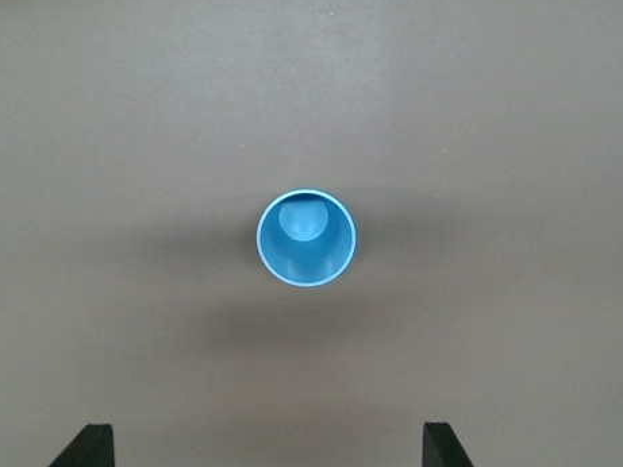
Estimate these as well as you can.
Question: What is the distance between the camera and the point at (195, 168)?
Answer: 501 mm.

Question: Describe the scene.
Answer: A blue cup stands upright on a plain grey surface, seen from above with its open top facing the camera. Soft shadows fall on the surface around it. Two dark gripper fingers show at the bottom edge of the view.

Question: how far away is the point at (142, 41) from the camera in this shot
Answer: 472 mm.

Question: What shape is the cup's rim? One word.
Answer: Circular

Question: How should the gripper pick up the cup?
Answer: Grip it gently by its sides or rim, without squeezing hard enough to deform it.

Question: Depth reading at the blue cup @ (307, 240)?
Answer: 521 mm.

